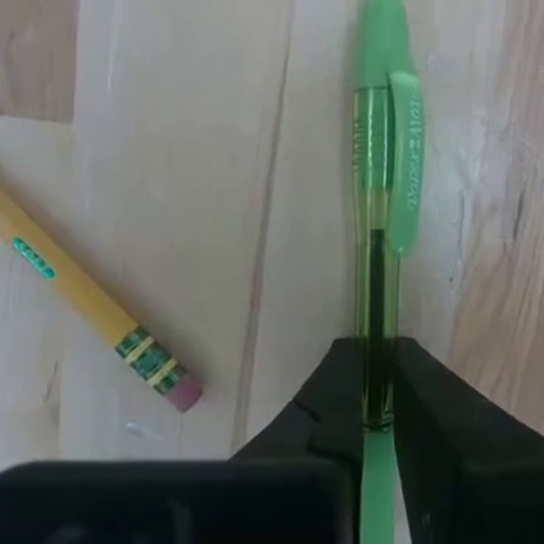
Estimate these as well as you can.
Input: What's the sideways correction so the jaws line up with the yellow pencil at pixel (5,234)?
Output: left by 7.4 cm
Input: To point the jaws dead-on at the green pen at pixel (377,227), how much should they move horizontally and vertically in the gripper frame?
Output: right by 0.0 cm and up by 3.0 cm
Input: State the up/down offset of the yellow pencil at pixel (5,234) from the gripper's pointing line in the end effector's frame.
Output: up by 2.9 cm
